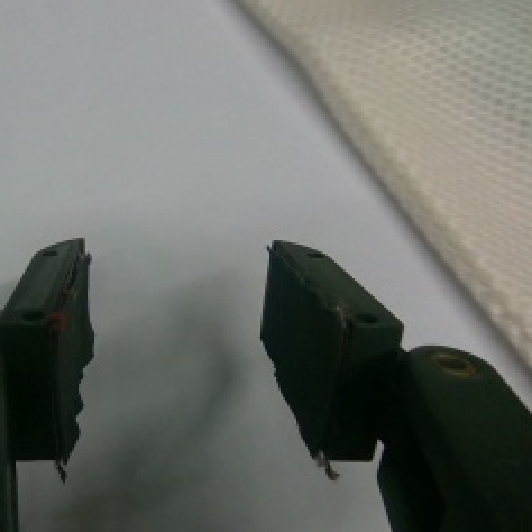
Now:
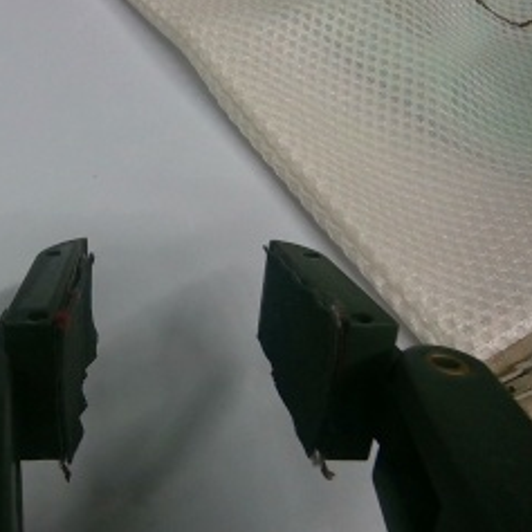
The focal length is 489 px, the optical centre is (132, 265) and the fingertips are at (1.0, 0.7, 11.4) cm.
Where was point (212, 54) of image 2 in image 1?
[331, 65]
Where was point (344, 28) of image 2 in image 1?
[474, 46]
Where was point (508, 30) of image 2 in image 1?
out of view
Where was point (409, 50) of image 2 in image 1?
out of view
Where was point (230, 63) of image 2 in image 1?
[349, 75]
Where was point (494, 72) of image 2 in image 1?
out of view
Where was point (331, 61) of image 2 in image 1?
[457, 79]
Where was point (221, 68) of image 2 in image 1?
[340, 79]
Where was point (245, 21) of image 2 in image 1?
[369, 33]
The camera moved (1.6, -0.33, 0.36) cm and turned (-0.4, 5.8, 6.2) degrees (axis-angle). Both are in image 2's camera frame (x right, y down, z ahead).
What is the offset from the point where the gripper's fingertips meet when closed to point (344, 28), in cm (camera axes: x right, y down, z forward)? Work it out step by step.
Same point in image 1: (474, 46)
Lens distortion: small
Corrected for the turn = (474, 46) rotated by (0.4, -5.8, -6.2) degrees = (382, 24)
Shift in x = 382 - 344 = 38 px
Pixels from centre = 382 - 132 = 250 px
Depth = (focal length * move right - pixels from centre * move ahead) / shift = (489 * 1.6 - 250 * 0.36) / 38 = (782.4 - 90) / 38 = 692.4 / 38 = 18.2 cm
Right of the camera = (x - centre x) * depth / focal length = (344 - 132) * 18.2 / 489 = 7.9 cm
Down from the camera = (y - centre y) * depth / focal length = (28 - 265) * 18.2 / 489 = -8.8 cm
Offset = (right, down, depth) - fingertips = (7.9, -8.8, 18.2) - (1.0, 0.7, 11.4) = (6.9, -9.5, 6.8) cm
Would the fingertips close on that exact spot? no
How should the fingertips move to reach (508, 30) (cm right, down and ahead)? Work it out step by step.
Same point in image 1: out of view, so can't triangulate
Estimated depth ≈ 18.6 cm
Right of the camera ≈ 14.5 cm
Down from the camera ≈ -9.0 cm
Offset = (right, down, depth) - fingertips = (14.5, -9.0, 18.6) - (1.0, 0.7, 11.4) = (13.5, -9.7, 7.2) cm
Would the fingertips close on that exact spot? no
